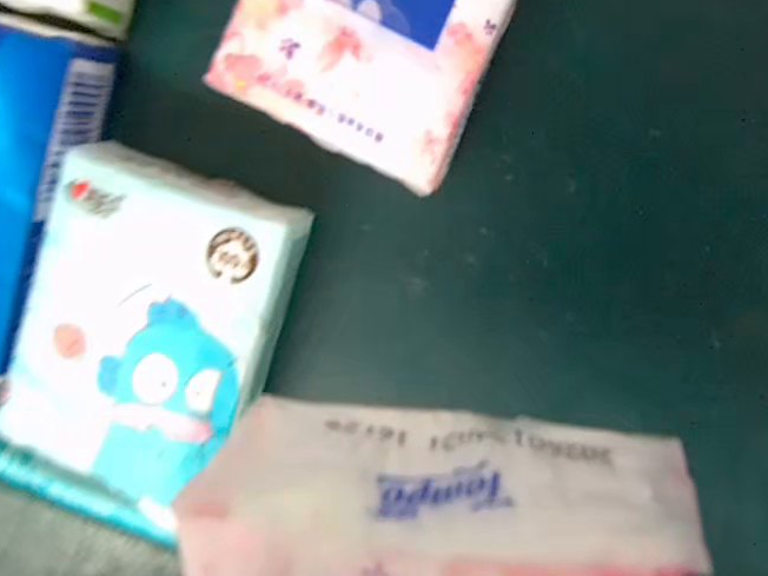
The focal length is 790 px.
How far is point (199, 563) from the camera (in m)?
0.072
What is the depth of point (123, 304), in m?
0.174
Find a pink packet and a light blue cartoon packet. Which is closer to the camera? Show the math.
Pink packet: at (439, 574), depth ≈ 7.0 cm
Light blue cartoon packet: at (165, 264), depth ≈ 17.2 cm
Compare the depths: 7.0 < 17.2
Answer: pink packet
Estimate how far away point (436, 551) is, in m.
0.070
